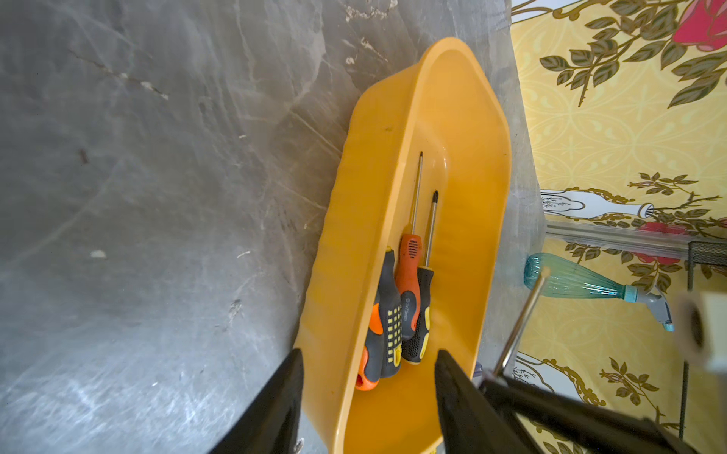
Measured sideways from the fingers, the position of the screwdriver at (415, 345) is 1.8 in to the right.
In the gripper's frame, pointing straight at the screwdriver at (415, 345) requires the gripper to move down.
